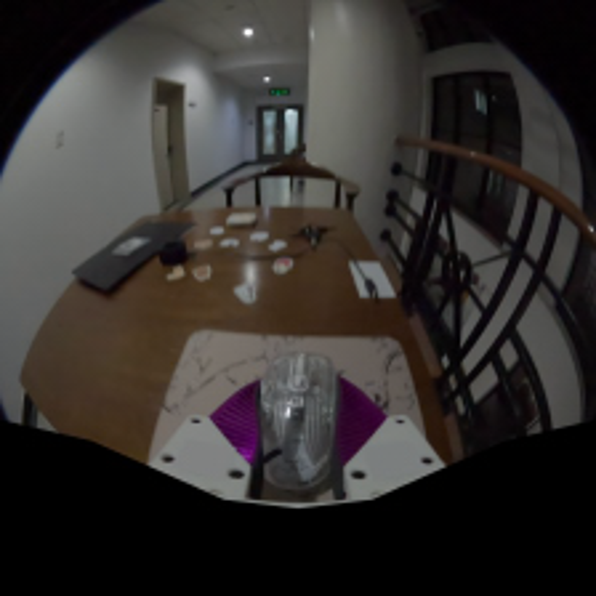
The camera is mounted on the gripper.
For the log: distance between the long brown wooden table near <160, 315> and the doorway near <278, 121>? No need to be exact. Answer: approximately 720 centimetres
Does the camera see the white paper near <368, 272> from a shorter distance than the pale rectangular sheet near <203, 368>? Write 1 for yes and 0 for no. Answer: 0
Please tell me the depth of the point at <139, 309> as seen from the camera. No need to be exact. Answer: approximately 30 centimetres
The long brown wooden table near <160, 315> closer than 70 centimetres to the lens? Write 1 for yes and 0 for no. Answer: 1
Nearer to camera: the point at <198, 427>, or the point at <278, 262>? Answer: the point at <198, 427>
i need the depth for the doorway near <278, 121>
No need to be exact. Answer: approximately 531 centimetres
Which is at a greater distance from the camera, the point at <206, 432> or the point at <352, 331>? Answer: the point at <352, 331>
